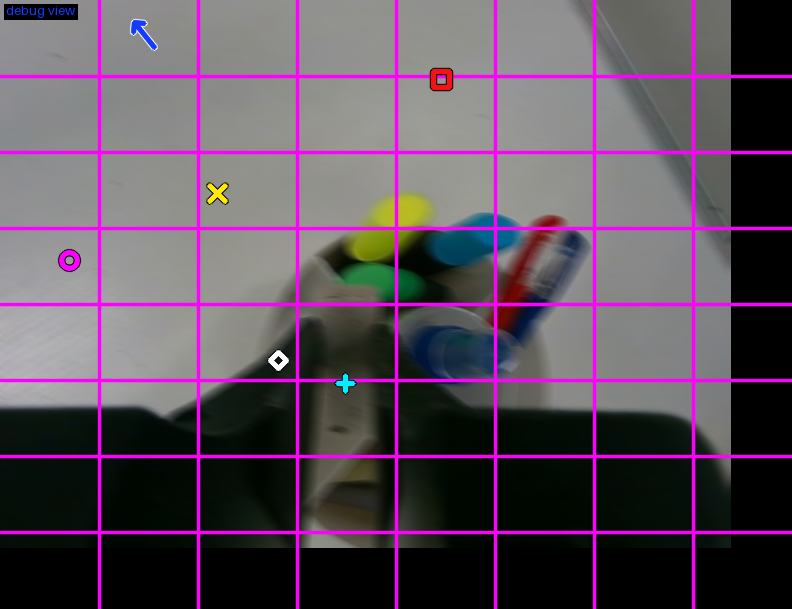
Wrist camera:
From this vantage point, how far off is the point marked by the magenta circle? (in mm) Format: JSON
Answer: {"answer_mm": 235}
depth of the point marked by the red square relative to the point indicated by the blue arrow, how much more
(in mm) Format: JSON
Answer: {"answer_mm": 81}
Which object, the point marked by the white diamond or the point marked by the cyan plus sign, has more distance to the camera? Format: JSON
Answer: {"answer": "point marked by the cyan plus sign"}
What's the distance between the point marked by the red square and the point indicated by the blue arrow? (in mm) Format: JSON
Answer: {"answer_mm": 217}
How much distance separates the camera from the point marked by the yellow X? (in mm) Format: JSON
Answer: {"answer_mm": 270}
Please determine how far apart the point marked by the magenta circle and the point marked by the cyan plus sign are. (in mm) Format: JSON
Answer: {"answer_mm": 178}
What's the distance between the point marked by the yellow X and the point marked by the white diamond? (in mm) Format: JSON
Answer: {"answer_mm": 191}
